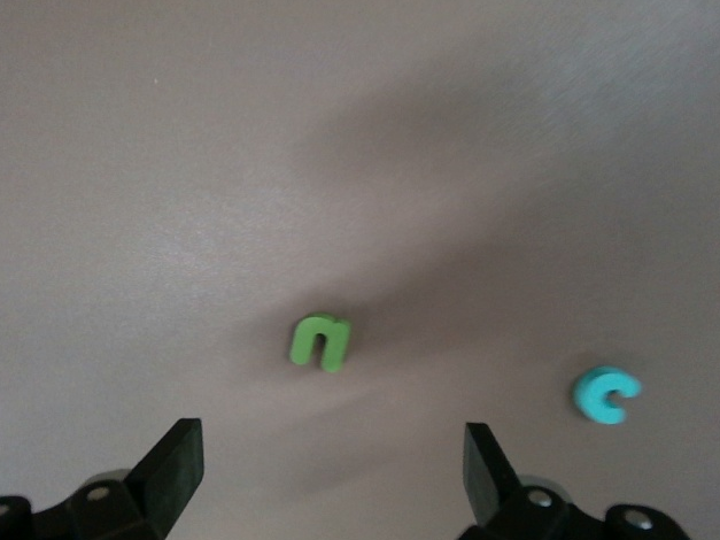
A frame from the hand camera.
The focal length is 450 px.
How far from the camera would you say the surface at [494, 468] is? I need it in centimeters. A rough figure will do.
12 cm.
How far from the camera would you say the surface at [462, 373] is? I need it in centimeters. A rough figure will do.
21 cm.
How far from the camera would you say the surface at [261, 481] is? I need it in centimeters. A rough figure will do.
22 cm.
How far from the camera would you say the surface at [622, 162] is? I need it in centimeters. A rough figure will do.
19 cm.
How far from the camera would you say the surface at [39, 526] is? I need it in centimeters. A rough figure will do.
10 cm.
How far from the camera would you say the surface at [103, 22] is? I need it in centimeters. A rough figure will do.
19 cm.
